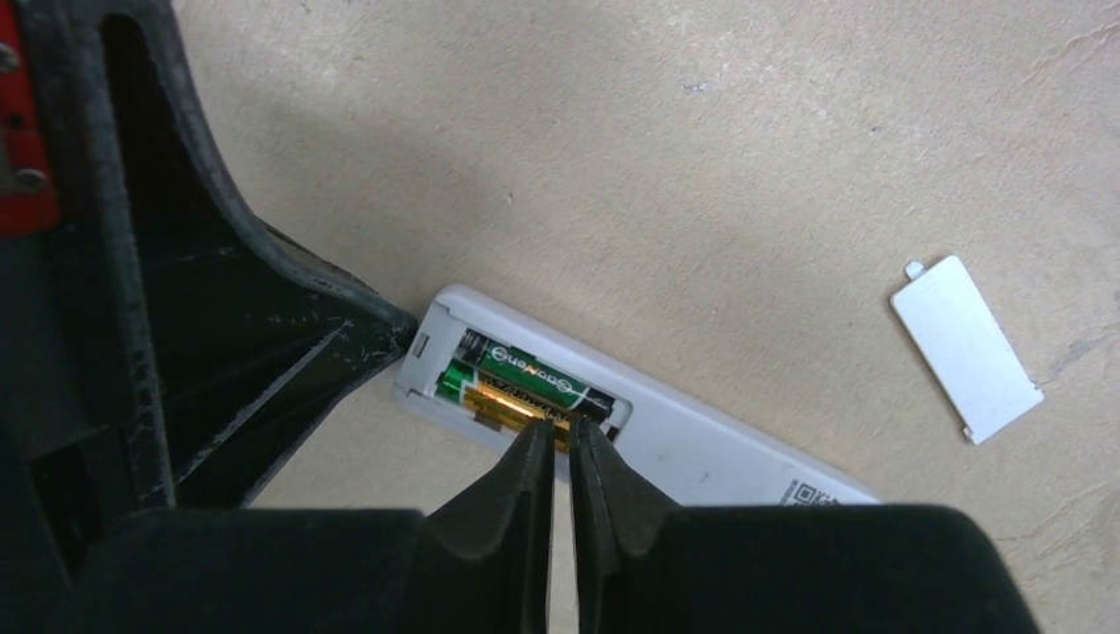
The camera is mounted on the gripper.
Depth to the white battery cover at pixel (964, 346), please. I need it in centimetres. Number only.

17.9

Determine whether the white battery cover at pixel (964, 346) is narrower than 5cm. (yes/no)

yes

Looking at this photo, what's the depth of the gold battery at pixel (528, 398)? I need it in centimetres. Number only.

15.6

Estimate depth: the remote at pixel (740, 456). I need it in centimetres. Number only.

16.3

